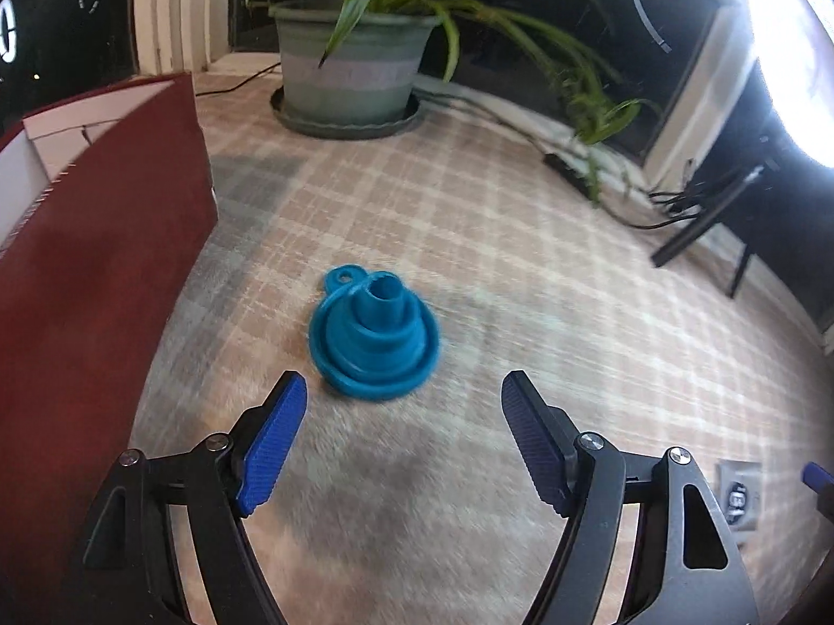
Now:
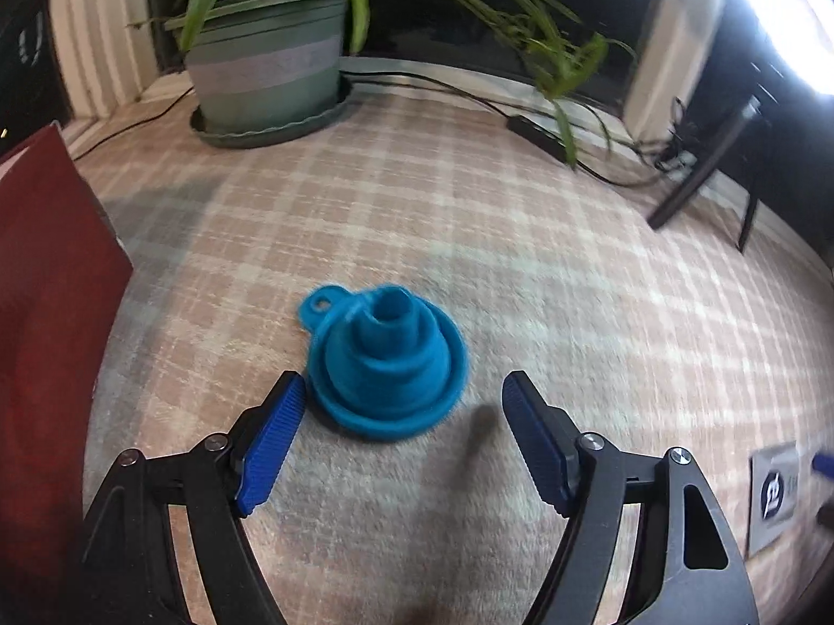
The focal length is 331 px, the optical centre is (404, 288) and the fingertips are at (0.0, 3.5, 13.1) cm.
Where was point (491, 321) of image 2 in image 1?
[520, 310]
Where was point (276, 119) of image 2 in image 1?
[357, 118]
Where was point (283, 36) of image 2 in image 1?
[379, 51]
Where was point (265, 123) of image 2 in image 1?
[347, 120]
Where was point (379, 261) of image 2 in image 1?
[441, 251]
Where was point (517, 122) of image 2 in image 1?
[553, 159]
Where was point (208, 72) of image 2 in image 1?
[303, 64]
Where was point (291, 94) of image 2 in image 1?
[374, 100]
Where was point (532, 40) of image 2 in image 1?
[579, 94]
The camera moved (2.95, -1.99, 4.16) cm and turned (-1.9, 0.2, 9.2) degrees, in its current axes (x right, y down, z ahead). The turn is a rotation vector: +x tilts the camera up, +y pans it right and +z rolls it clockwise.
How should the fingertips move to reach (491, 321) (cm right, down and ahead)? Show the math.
In image 1: (520, 310)
Lens distortion: small
Without the rotation = (520, 310) rotated by (1.9, -0.2, -9.2) degrees = (520, 280)
Shift in y = 280 - 321 = -41 px
Pixels from centre = 280 - 288 = -8 px
Depth = (focal length · move down - pixels from centre · move ahead) / shift = (331 · (-1.99) - (-8) · 4.16) / (-41) = (-658.69 - (-33.28)) / (-41) = -625.41 / (-41) = 15.3 cm
Right of the camera ≈ 4.2 cm
Down from the camera ≈ 1.6 cm
From the fingertips = (right, down, depth) - fingertips = (4.2, 1.6, 15.3) - (0.0, 3.5, 13.1) = (4.2, -1.9, 2.2) cm
If I closed now, would that point be between the fingertips? no
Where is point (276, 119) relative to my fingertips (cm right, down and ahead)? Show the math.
In image 1: (357, 118)
Lens distortion: too large to triangulate
Depth ≈ 21.1 cm
Right of the camera ≈ -9.6 cm
Down from the camera ≈ -12.7 cm
From the fingertips = (right, down, depth) - fingertips = (-9.6, -12.7, 21.1) - (0.0, 3.5, 13.1) = (-9.6, -16.2, 8.0) cm
If I closed now, would that point be between the fingertips? no
